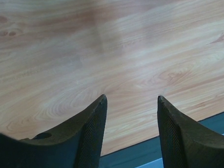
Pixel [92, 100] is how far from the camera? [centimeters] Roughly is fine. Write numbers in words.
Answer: Twenty-one centimetres
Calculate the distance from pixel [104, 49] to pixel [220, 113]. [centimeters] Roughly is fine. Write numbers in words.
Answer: Twenty-nine centimetres
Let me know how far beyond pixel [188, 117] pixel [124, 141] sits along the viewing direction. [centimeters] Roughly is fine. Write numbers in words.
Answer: Twenty-two centimetres
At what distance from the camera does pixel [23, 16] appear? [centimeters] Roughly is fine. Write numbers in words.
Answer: Thirteen centimetres
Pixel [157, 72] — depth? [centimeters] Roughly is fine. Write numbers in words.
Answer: Twenty centimetres
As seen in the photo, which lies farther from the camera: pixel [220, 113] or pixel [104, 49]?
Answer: Pixel [220, 113]
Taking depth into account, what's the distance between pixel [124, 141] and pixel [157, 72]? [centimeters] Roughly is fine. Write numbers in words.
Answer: Sixteen centimetres
